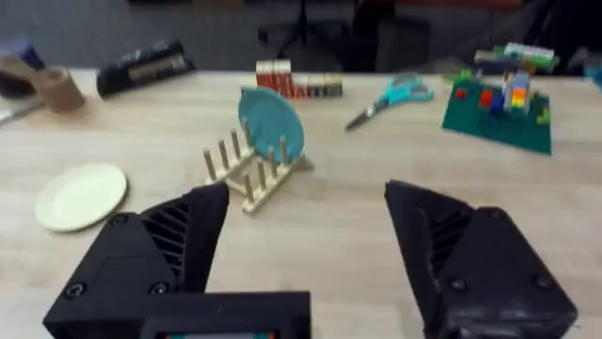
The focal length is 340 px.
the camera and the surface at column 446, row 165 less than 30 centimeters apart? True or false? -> False
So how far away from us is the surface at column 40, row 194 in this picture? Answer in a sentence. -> In this image, the depth of the surface at column 40, row 194 is roughly 47.5 centimeters.
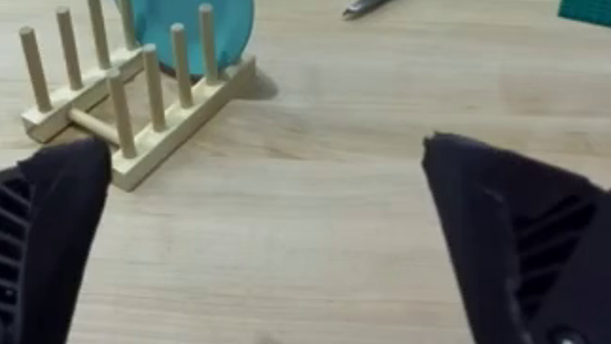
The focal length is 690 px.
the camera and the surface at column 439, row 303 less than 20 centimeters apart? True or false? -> False
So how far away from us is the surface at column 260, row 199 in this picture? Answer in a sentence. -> In this image, the depth of the surface at column 260, row 199 is roughly 38.1 centimeters.
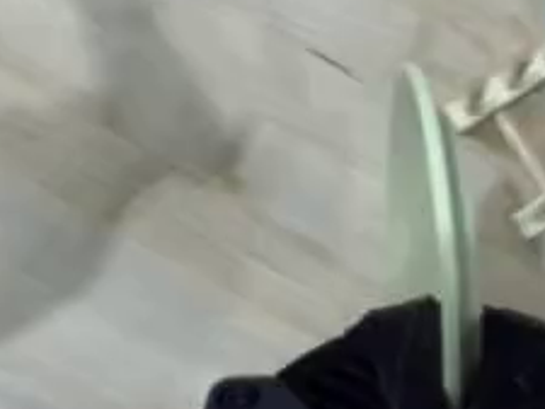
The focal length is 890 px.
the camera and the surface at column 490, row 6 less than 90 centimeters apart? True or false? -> True
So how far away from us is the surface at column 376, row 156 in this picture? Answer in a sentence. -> In this image, the depth of the surface at column 376, row 156 is roughly 48.5 centimeters.
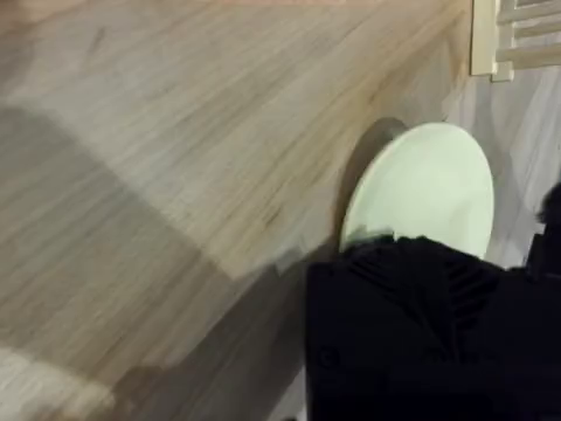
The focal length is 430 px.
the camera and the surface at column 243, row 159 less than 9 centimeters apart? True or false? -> False
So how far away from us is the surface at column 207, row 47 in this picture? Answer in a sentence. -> In this image, the depth of the surface at column 207, row 47 is roughly 12.4 centimeters.
